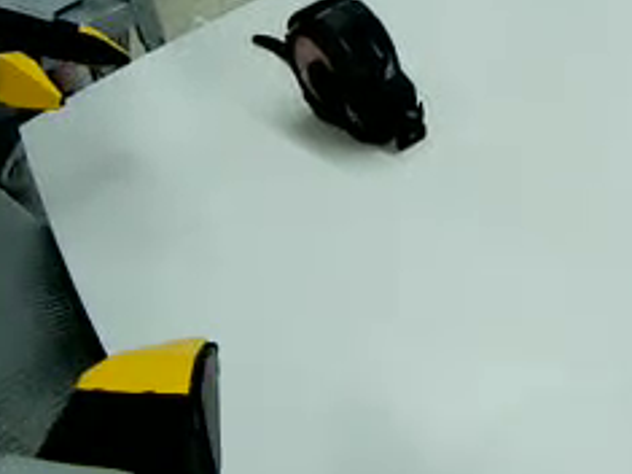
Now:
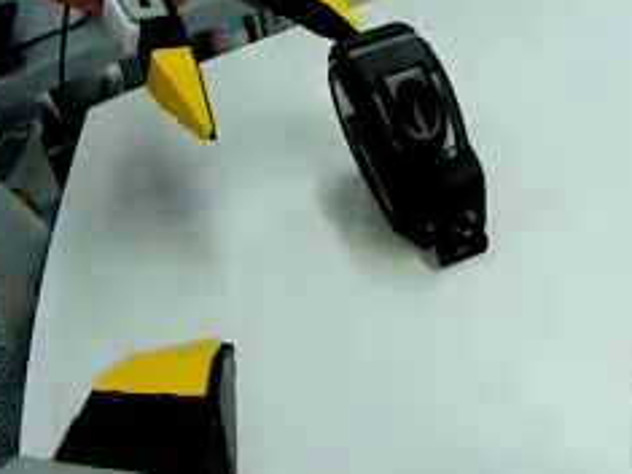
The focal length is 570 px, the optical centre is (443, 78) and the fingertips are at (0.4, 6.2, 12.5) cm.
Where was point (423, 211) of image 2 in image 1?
[381, 122]
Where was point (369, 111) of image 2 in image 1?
[337, 51]
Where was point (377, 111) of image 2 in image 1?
[343, 49]
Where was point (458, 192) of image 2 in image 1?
[402, 100]
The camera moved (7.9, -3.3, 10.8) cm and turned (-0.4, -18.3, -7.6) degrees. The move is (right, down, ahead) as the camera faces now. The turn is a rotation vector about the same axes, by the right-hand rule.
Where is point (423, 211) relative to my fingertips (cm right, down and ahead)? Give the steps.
Match in image 1: (381, 122)
Lens distortion: small
With the camera's turn undone = (381, 122) rotated by (0.4, 18.3, 7.6) degrees = (559, 122)
Disparity in x = 559 - 423 = 136 px
Pixels from centre = 559 - 443 = 116 px
Depth = (focal length × move right - pixels from centre × move ahead) / disparity = (570 × 7.9 - 116 × 10.8) / 136 = (4503 - 1252.8) / 136 = 3250.2 / 136 = 23.9 cm
Right of the camera = (x - centre x) × depth / focal length = (423 - 443) × 23.9 / 570 = -0.8 cm
Down from the camera = (y - centre y) × depth / focal length = (211 - 78) × 23.9 / 570 = 5.6 cm
From the fingertips = (right, down, depth) - fingertips = (-0.8, 5.6, 23.9) - (0.4, 6.2, 12.5) = (-1.2, -0.6, 11.4) cm
Is that point where the fingertips would close? no
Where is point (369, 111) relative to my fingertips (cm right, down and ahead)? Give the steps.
Match in image 1: (337, 51)
Lens distortion: small
With the camera's turn undone = (337, 51) rotated by (0.4, 18.3, 7.6) degrees = (525, 46)
Disparity in x = 525 - 369 = 156 px
Pixels from centre = 525 - 443 = 82 px
Depth = (focal length × move right - pixels from centre × move ahead) / disparity = (570 × 7.9 - 82 × 10.8) / 156 = (4503 - 885.6) / 156 = 3617.4 / 156 = 23.2 cm
Right of the camera = (x - centre x) × depth / focal length = (369 - 443) × 23.2 / 570 = -3.0 cm
Down from the camera = (y - centre y) × depth / focal length = (111 - 78) × 23.2 / 570 = 1.3 cm
From the fingertips = (right, down, depth) - fingertips = (-3.0, 1.3, 23.2) - (0.4, 6.2, 12.5) = (-3.4, -4.9, 10.7) cm
Is that point where the fingertips would close? no
